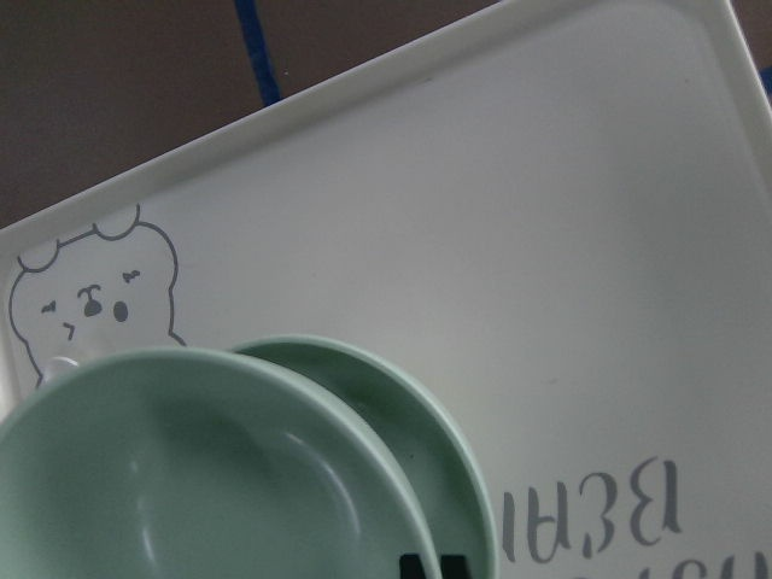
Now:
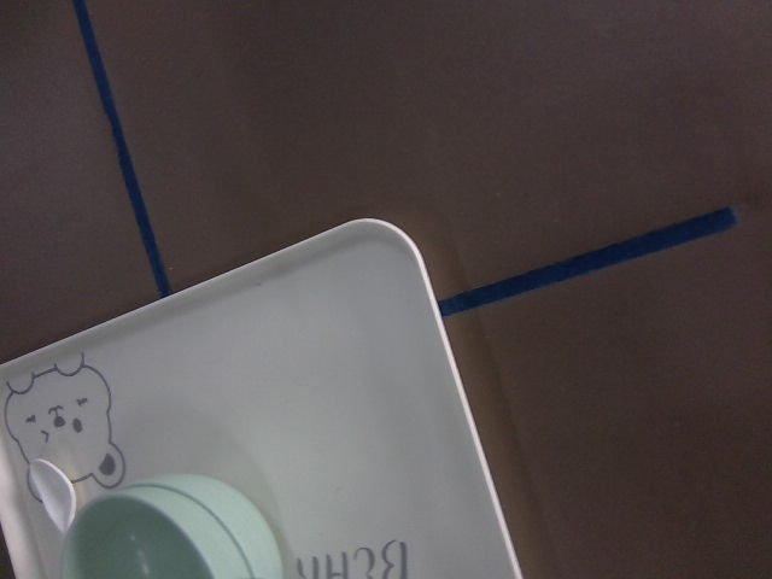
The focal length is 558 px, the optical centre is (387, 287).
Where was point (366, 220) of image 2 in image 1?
out of view
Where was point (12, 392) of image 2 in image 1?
[24, 271]
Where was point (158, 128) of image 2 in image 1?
out of view
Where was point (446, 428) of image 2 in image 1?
[753, 271]
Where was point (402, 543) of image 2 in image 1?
[668, 462]
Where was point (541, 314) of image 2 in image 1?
out of view
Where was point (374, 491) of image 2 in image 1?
[615, 382]
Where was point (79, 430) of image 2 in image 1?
[122, 318]
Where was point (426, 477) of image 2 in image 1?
[712, 352]
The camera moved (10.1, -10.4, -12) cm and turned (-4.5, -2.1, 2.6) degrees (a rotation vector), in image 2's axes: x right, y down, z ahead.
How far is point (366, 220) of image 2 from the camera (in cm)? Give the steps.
Same point in image 1: out of view, so can't triangulate
Depth: about 31.0 cm
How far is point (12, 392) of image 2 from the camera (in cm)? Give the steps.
Same point in image 1: (24, 271)
Lens distortion: small
With the camera's turn undone = (24, 271) rotated by (4.5, 2.1, -2.6) degrees = (50, 244)
Shift in y = 244 - 392 = -148 px
Pixels from centre = 244 - 287 = -43 px
Depth = (focal length * move down - pixels from centre * move ahead) / shift = (558 * (-10.4) - (-43) * (-12)) / (-148) = (-5803.2 - 516) / (-148) = -6319.2 / (-148) = 42.7 cm
